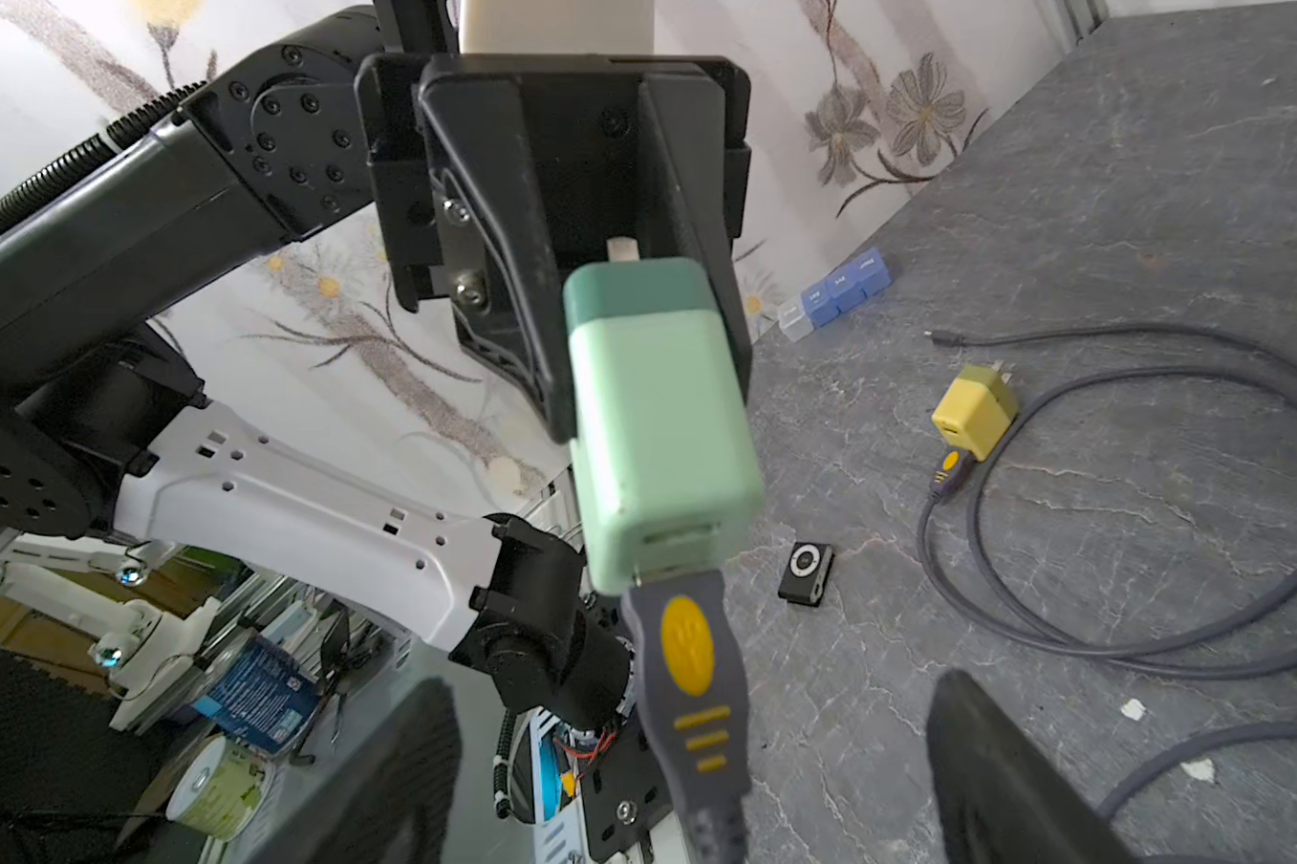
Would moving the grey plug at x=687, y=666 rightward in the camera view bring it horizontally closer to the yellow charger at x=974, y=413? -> yes
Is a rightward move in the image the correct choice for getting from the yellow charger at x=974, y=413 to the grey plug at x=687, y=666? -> no
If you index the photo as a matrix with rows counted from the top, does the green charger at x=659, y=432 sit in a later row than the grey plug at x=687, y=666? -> no
